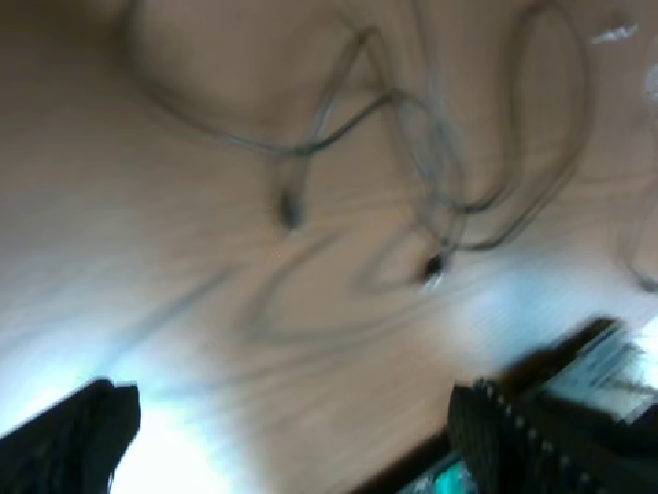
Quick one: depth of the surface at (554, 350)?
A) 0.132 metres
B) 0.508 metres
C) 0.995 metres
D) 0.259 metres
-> B)
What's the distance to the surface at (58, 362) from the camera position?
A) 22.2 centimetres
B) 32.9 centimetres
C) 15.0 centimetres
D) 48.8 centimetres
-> A)
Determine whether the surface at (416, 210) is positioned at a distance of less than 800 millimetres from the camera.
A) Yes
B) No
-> A)
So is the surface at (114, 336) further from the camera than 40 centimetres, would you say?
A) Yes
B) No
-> B)
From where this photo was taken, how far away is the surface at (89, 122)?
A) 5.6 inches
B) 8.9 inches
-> B)
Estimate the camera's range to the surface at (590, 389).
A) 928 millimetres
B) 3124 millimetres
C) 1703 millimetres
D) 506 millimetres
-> D)
